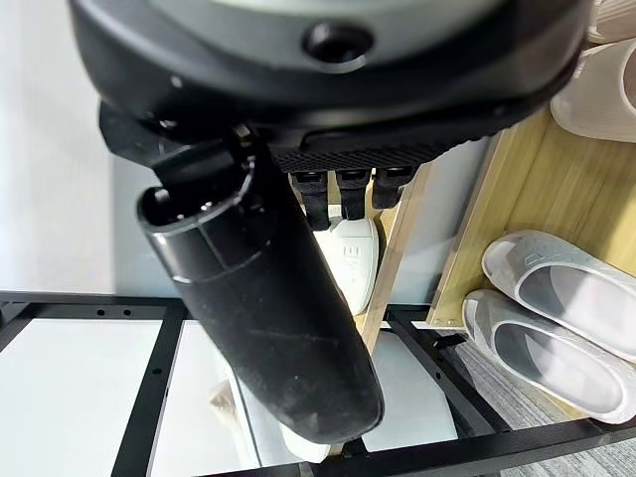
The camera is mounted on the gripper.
(1) Is point (265,263) less than 9 centimeters from the camera? Format: JSON
Solution: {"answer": true}
(2) Of point (354,361) and point (157,410), which sits deeper in the scene? Format: JSON
Solution: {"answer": "point (157,410)"}
(3) need distance point (157,410) to point (83,204)
Give it in centimeters. Format: JSON
Solution: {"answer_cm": 27.7}
(4) Give me the difference in range between point (83,204) and point (162,257), the first being farther. Give it in centimeters. Format: JSON
Solution: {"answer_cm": 32.9}
(5) How far do you reckon point (354,361) is from point (599,232), in centimeters? Format: JSON
Solution: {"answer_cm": 47.2}
(6) I'm checking: point (599,232) further than 75 centimeters from the camera? Format: JSON
Solution: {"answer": false}
